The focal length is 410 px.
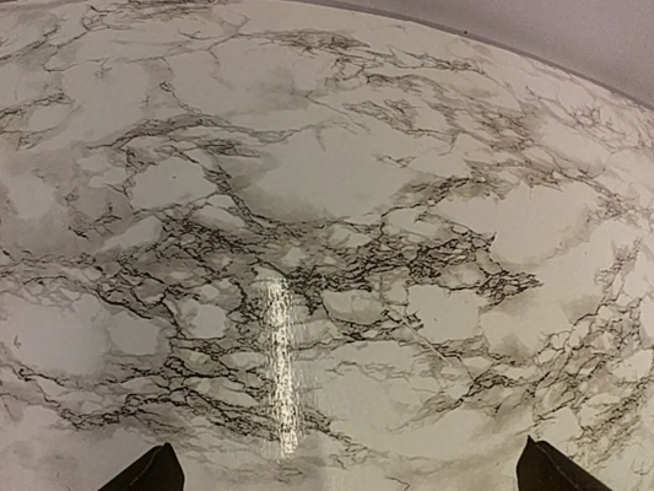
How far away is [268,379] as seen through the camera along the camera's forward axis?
22.6 cm

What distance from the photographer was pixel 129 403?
200mm

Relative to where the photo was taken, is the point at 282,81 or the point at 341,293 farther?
the point at 282,81

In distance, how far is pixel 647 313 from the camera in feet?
1.083

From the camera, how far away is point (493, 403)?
0.826 feet

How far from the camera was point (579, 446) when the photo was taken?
0.824ft

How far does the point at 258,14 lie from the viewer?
367mm

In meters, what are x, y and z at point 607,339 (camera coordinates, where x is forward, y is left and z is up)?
(0.302, -0.249, -0.082)

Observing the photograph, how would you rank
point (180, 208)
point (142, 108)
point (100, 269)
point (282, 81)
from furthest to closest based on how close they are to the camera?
point (282, 81), point (142, 108), point (180, 208), point (100, 269)

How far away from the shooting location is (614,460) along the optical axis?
0.826ft

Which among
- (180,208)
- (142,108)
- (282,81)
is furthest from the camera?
(282,81)

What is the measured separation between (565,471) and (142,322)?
0.720 ft

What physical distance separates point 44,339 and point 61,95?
0.642 feet

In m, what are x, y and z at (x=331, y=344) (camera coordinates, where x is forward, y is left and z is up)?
(0.245, -0.003, -0.059)

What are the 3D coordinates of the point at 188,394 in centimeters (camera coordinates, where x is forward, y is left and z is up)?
(21.2, 7.8, -8.2)

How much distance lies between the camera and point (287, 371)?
231mm

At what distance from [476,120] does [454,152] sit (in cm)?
6.1

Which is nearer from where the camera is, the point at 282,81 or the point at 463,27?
the point at 282,81

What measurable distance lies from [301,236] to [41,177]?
0.627 ft

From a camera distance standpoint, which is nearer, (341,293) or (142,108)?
(341,293)

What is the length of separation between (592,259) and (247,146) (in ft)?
1.060

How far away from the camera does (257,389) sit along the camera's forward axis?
0.222 meters

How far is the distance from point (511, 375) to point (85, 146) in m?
0.346
